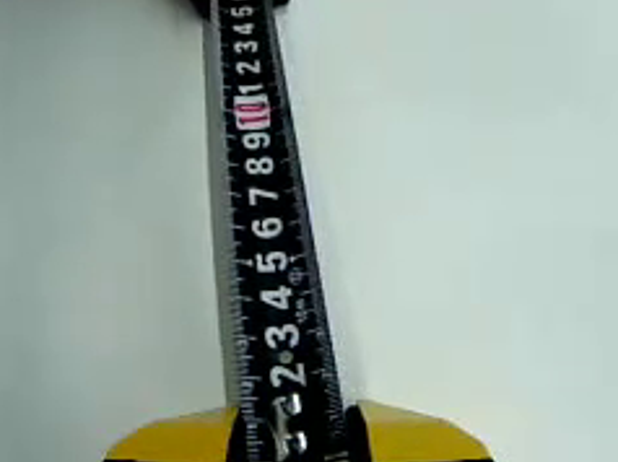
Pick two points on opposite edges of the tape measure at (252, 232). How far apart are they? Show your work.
True span: about 2.3 cm
Endpoints: (220, 238), (307, 223)
Span in the image = sqrt((307 - 220)^2 + (238 - 223)^2) = 88 px
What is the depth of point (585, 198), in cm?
15.7
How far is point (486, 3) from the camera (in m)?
0.212
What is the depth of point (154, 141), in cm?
17.9
